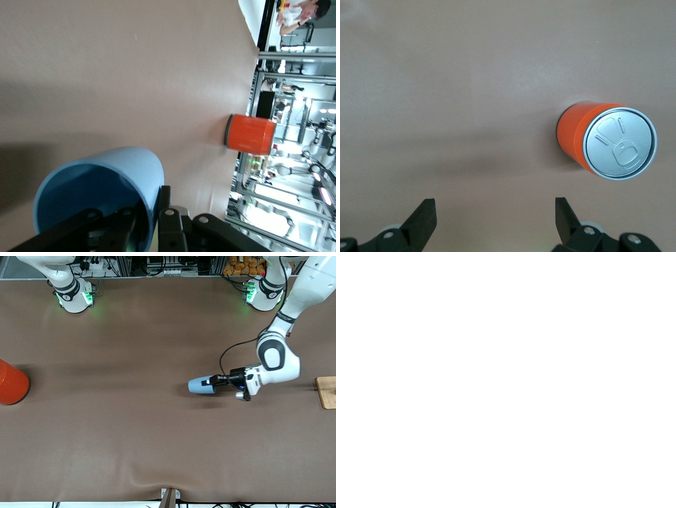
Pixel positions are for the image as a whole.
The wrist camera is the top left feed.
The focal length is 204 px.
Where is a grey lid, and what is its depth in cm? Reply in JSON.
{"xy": [228, 130], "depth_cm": 98.2}
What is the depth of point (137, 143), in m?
0.38
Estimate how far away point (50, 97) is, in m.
0.22
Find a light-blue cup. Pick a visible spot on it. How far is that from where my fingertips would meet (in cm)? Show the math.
Where the fingertips would meet: pixel (156, 205), depth ≈ 16.4 cm
Light-blue cup: pixel (134, 170), depth ≈ 13.4 cm
Forward = object depth − fingertip depth = 13.4 − 16.4 = -3.0 cm
Right of the fingertips ≈ -1.3 cm
Down from the fingertips ≈ -3.4 cm
Straight-line distance = √(forward² + right² + down²) = √((-3.0)² + (-1.3)² + (-3.4)²) = 4.7 cm
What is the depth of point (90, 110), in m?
0.27
